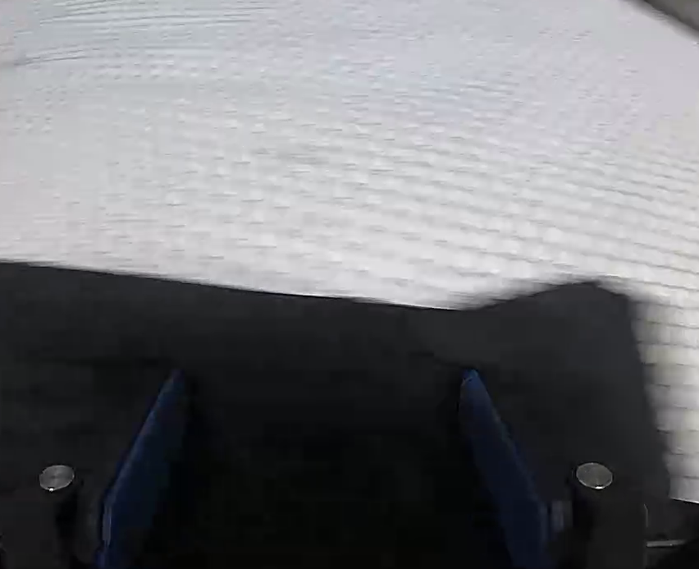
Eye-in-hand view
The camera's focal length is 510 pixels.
What's the range from the camera to the spot at pixel x=500, y=168? Answer: Approx. 17.2 centimetres
depth of the spot at pixel x=618, y=201 Answer: Approx. 16.8 centimetres
The spot at pixel x=564, y=476 and the spot at pixel x=675, y=245: which is further from the camera? Answer: The spot at pixel x=675, y=245
Between the spot at pixel x=495, y=212 and the spot at pixel x=675, y=245, how far is it? Answer: Approx. 7.3 centimetres
Looking at this photo, what's the depth of the spot at pixel x=568, y=262? Answer: Approx. 15.1 centimetres
